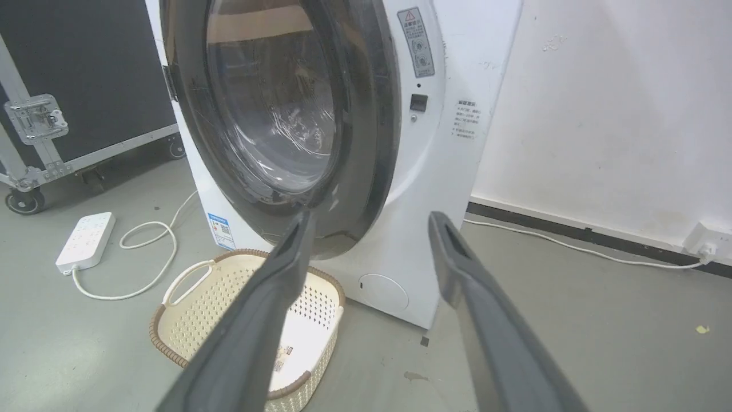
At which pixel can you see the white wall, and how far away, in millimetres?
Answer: column 600, row 115, 726mm
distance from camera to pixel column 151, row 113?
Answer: 1112mm
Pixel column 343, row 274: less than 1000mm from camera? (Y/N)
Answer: Y
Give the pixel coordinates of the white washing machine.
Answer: column 446, row 172
